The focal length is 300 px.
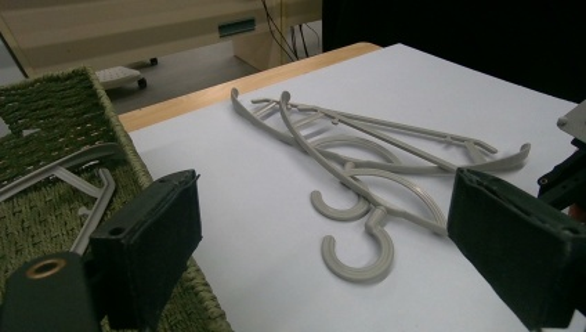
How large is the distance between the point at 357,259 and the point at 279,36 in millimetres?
1709

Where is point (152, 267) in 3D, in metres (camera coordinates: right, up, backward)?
(-0.032, -0.023, -0.069)

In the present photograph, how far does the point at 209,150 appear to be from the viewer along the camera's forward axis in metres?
0.387

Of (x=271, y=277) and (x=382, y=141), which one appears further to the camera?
(x=382, y=141)

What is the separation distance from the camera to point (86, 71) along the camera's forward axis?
29.4cm

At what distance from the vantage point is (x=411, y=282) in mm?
255

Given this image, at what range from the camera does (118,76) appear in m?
1.649

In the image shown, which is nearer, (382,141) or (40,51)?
(382,141)

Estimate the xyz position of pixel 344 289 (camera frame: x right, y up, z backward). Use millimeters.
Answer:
(43, -103, -249)

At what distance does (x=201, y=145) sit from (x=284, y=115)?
117 mm

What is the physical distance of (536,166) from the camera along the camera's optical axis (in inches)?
14.59

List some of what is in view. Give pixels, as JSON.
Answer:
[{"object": "hangers", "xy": [360, 159]}]

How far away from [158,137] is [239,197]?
0.160 meters

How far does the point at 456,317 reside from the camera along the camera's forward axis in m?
0.233

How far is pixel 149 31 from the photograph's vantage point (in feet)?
4.266

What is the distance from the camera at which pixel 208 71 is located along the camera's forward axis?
6.440 ft

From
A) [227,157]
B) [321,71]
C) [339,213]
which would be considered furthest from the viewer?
[321,71]

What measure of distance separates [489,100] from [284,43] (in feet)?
4.841
